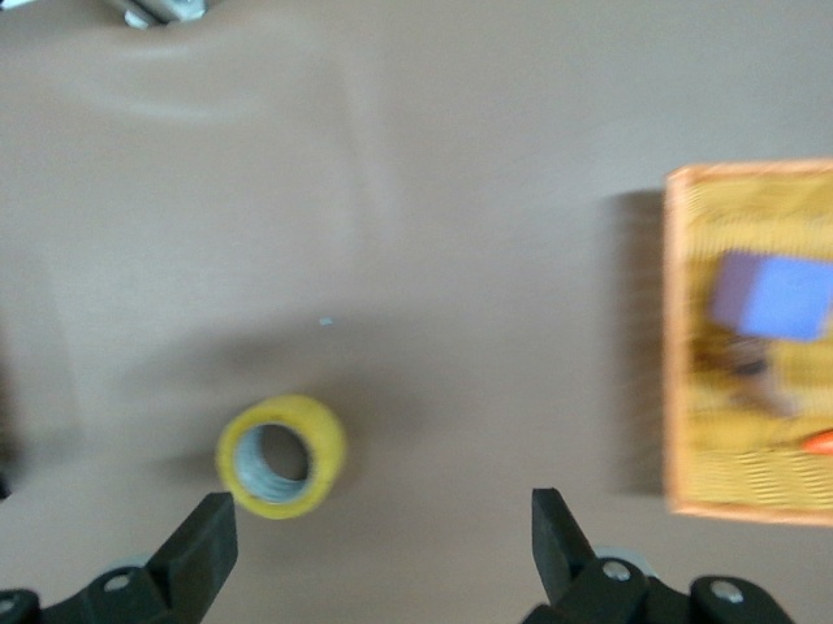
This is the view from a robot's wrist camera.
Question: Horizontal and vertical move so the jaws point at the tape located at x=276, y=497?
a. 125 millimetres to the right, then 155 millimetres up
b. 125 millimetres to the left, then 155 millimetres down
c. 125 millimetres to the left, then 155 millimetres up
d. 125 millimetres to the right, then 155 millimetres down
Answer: b.

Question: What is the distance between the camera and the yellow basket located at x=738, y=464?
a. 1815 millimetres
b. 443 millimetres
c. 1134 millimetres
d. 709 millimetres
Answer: b.

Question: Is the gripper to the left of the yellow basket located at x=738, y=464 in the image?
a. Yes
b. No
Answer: a.

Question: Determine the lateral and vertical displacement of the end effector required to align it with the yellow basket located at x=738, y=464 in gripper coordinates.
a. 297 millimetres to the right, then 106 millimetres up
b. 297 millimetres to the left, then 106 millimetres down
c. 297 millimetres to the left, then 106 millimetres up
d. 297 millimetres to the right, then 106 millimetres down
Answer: d.

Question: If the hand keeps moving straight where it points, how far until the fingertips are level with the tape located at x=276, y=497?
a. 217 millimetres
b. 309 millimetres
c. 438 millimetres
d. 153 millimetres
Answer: b.

